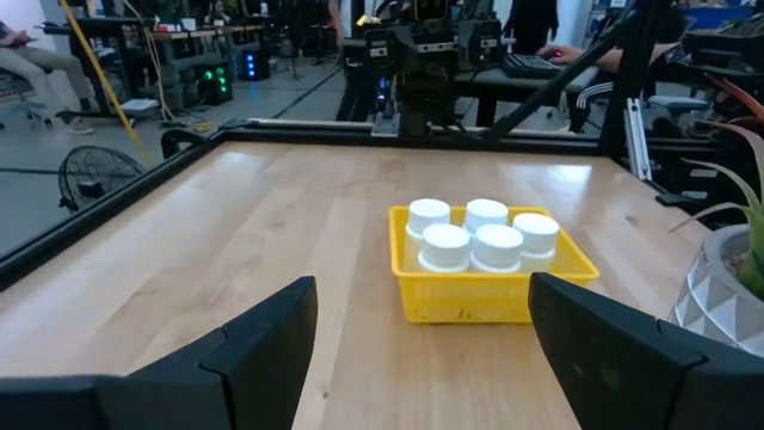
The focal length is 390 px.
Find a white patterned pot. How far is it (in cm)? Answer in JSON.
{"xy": [718, 309], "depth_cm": 16.5}
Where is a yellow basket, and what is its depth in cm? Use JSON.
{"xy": [462, 298], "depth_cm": 29.9}
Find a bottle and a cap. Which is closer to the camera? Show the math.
Bottle: pixel (444, 255), depth ~ 29.0 cm
Cap: pixel (427, 210), depth ~ 33.4 cm
Depths: 29.0 < 33.4
Answer: bottle
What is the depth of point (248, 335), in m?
0.071
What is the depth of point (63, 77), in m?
3.222
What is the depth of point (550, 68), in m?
1.069
